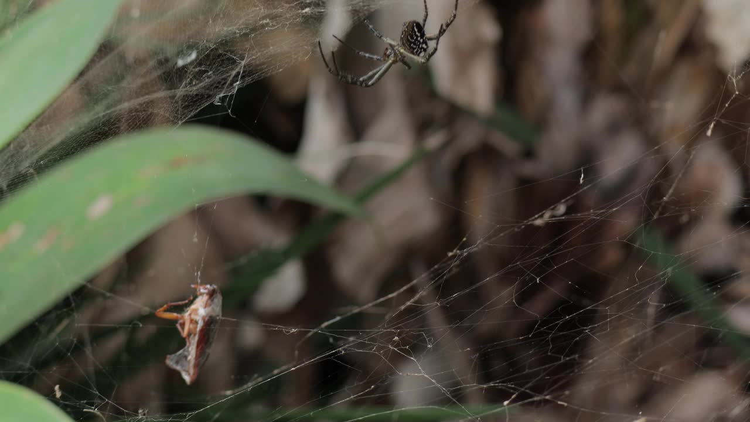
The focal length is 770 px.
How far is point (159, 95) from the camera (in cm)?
16.1
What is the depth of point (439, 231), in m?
0.227
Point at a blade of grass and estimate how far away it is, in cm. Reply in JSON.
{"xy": [242, 281], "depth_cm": 19.0}
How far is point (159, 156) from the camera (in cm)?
14.3
